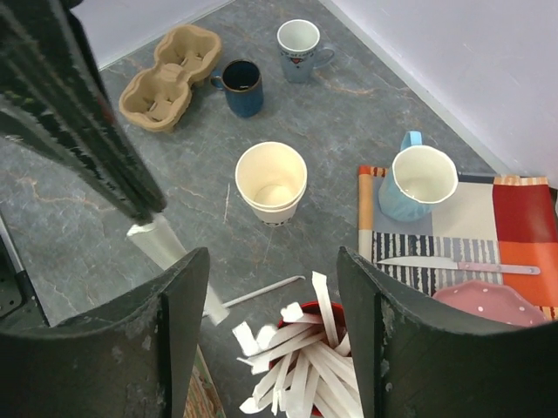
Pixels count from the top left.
(1) Give the along-axis distance from the fingertip plane to the light blue mug at pixel column 421, row 178.
Solution: 270 mm.
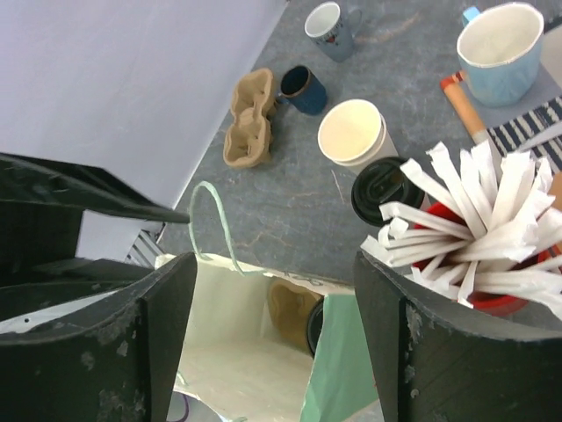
(2) Give the along-axis distance from the fingertip plane to the red cup.
Solution: 48 mm.
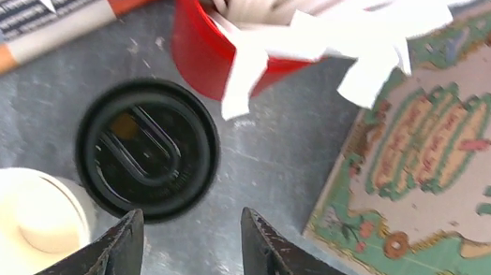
(3) Give the along-axis distance from the fingertip plane to the black lid.
Solution: 66 mm.
